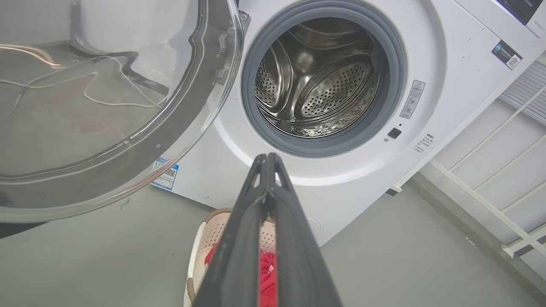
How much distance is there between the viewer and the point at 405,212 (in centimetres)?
126.9

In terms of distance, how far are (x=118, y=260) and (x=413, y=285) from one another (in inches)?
40.98

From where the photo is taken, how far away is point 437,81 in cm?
41.5

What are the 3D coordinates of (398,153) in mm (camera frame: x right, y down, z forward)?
(309, 14, 506)

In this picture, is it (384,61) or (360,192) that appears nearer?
(384,61)

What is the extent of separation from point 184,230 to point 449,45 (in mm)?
751

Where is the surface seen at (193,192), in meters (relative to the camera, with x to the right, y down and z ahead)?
(-0.236, 0.137, 0.626)

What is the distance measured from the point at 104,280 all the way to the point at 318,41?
90.0 centimetres

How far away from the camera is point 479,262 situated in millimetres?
1200

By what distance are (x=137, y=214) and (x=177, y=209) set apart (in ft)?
0.343

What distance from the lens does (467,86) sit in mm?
407

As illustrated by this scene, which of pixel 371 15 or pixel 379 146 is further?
pixel 379 146

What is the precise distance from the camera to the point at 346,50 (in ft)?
2.441

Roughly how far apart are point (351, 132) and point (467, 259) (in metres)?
1.344

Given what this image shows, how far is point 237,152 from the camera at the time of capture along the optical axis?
0.540m

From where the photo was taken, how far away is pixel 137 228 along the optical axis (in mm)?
540

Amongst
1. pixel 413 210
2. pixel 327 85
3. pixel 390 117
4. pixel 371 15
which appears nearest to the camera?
pixel 371 15

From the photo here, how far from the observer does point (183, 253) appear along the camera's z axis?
1.772 feet

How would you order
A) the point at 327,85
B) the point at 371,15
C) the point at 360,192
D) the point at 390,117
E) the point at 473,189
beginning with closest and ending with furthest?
the point at 371,15
the point at 390,117
the point at 360,192
the point at 327,85
the point at 473,189

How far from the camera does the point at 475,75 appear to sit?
0.394 meters

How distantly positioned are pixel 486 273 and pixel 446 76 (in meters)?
1.467

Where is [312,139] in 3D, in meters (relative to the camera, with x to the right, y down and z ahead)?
(0.109, -0.021, 0.557)

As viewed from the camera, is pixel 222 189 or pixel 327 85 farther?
pixel 327 85
